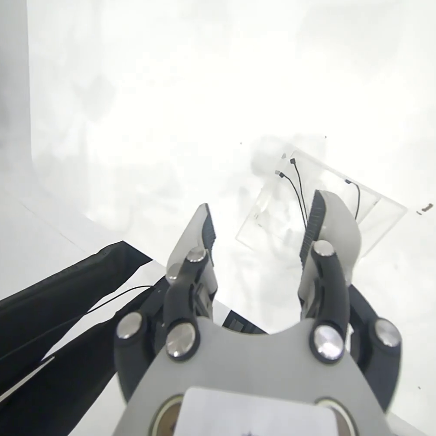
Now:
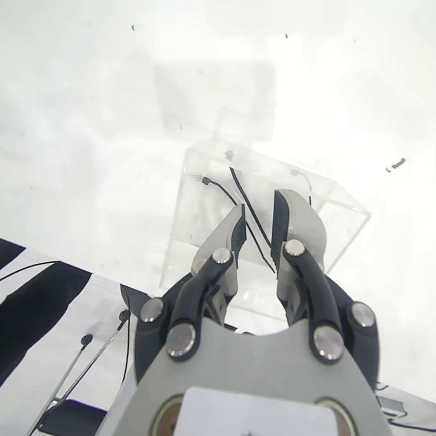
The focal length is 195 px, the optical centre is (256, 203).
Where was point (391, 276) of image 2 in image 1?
out of view
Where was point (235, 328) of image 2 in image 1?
hidden
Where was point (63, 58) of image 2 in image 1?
[205, 160]
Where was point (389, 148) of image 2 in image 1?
[415, 196]
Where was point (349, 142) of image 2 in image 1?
[380, 193]
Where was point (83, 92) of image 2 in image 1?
[211, 175]
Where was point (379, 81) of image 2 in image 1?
[395, 154]
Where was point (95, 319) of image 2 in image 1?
hidden
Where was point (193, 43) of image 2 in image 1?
[271, 146]
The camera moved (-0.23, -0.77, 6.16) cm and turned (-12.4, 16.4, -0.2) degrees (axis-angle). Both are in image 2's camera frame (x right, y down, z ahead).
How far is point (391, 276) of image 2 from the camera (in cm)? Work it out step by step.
In image 1: out of view, so can't triangulate
Depth ≈ 16.7 cm
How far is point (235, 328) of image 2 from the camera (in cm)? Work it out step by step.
In image 1: hidden, so can't triangulate
Depth ≈ 20.3 cm
